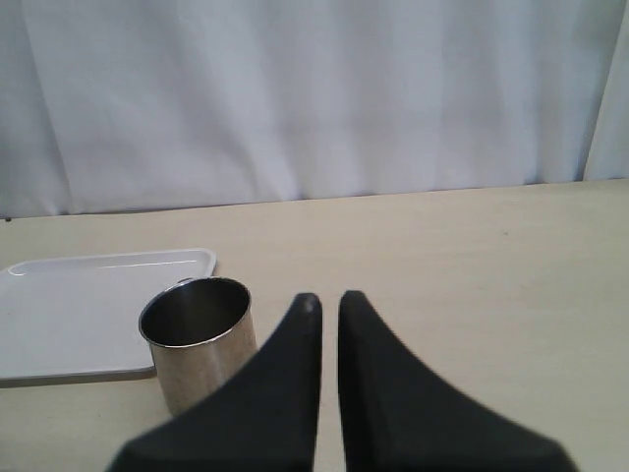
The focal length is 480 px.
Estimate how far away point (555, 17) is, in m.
0.60
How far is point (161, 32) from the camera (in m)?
0.62
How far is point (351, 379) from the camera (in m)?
0.09
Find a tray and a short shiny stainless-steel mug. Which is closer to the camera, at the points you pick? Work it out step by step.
Tray: pixel (71, 310), depth ≈ 51.6 cm
Short shiny stainless-steel mug: pixel (198, 324), depth ≈ 40.9 cm
Comparison: 40.9 < 51.6
Closer: short shiny stainless-steel mug
